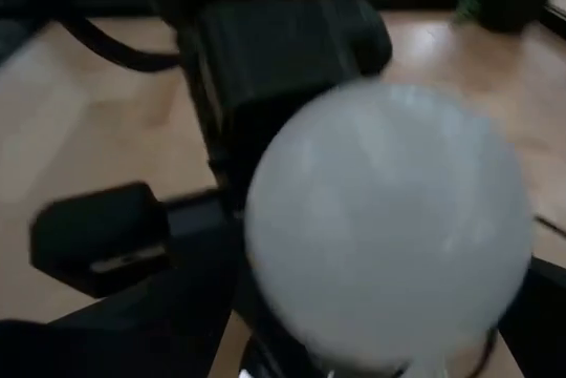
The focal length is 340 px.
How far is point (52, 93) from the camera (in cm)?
34.3
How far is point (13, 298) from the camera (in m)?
0.19
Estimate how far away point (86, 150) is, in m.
0.28
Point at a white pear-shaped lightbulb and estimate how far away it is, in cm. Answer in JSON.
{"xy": [388, 215], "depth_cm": 6.6}
